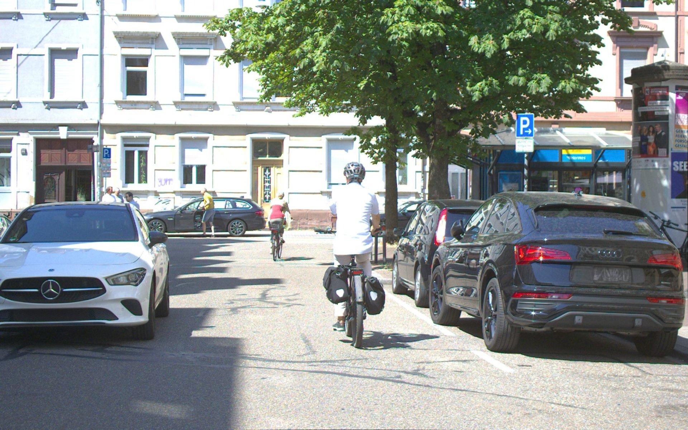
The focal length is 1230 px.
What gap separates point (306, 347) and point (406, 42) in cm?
1001

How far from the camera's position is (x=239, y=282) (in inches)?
867

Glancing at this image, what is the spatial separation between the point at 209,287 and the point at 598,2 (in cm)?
857

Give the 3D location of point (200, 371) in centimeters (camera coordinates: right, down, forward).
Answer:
(-117, 133, 1021)

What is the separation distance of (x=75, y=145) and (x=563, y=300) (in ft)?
134

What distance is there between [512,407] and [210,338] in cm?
483

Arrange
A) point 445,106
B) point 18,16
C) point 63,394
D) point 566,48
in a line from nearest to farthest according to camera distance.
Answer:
point 63,394 < point 566,48 < point 445,106 < point 18,16

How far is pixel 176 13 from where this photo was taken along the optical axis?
5015cm

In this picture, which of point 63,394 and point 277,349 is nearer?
point 63,394

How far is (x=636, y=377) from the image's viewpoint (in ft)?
35.6

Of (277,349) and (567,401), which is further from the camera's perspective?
(277,349)

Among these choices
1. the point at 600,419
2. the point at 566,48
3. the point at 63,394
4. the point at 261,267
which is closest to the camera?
the point at 600,419

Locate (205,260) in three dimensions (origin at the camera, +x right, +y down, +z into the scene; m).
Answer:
(-3.24, 1.17, 29.13)

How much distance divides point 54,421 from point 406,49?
14216 mm

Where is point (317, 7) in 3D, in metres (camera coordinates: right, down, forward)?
(-0.45, -3.73, 22.69)

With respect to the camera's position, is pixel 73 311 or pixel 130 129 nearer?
pixel 73 311

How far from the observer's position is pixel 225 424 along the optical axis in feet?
26.0

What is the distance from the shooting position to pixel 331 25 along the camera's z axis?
22069 millimetres

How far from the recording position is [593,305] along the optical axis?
11.5 meters

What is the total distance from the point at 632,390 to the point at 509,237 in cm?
275

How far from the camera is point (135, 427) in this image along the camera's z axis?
785cm

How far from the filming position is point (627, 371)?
447 inches

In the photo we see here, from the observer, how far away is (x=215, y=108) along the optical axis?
50321 mm
